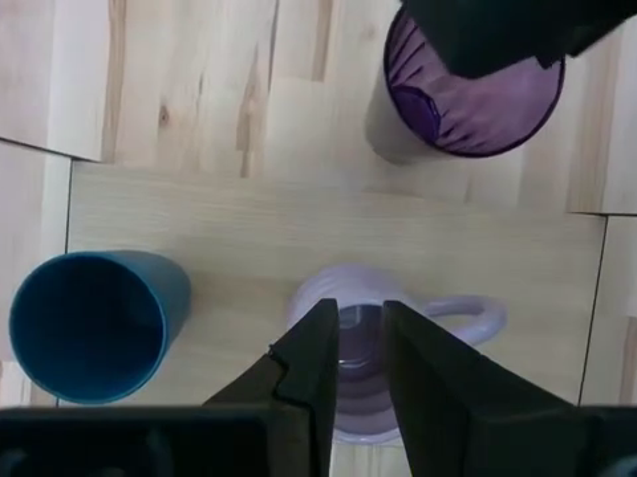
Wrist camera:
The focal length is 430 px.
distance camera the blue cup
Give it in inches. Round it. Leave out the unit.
11
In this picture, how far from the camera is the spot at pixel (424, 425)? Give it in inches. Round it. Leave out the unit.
3
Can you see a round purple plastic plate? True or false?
False.
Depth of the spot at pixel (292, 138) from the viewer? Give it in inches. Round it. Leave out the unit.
14
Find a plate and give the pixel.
Plate not visible.
